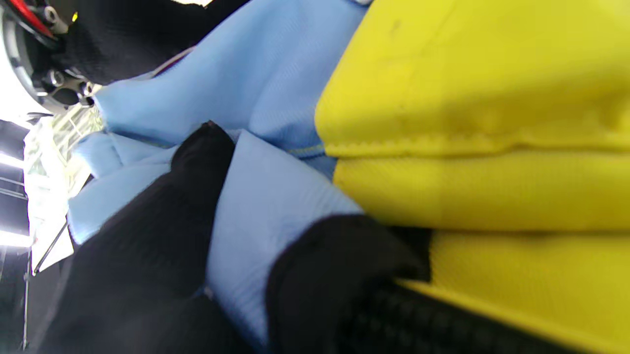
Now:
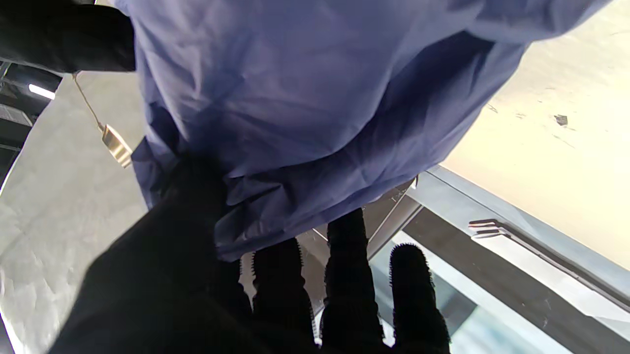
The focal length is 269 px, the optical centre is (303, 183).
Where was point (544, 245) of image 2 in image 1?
out of view
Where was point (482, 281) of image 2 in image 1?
out of view
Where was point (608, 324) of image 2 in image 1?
out of view
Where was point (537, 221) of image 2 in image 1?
out of view
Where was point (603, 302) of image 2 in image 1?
out of view
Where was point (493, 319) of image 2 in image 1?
out of view
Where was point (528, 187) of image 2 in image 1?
out of view
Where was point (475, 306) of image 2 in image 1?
out of view
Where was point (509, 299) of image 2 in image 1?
out of view
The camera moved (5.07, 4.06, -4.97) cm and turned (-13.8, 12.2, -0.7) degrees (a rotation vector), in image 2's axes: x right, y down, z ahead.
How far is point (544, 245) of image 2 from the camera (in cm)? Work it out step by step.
In image 1: out of view, so can't triangulate
Estimated depth ~ 44.6 cm
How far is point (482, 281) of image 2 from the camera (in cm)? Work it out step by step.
In image 1: out of view, so can't triangulate
Estimated depth ~ 45.7 cm
